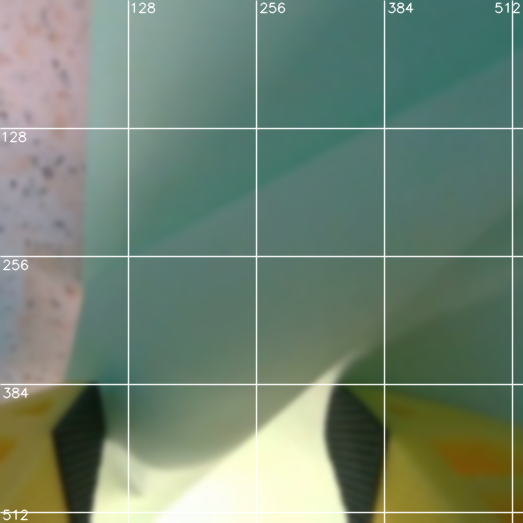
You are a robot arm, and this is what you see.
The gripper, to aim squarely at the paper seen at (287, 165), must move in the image up.
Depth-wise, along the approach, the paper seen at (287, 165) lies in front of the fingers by 8 mm.
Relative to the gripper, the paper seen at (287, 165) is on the right.
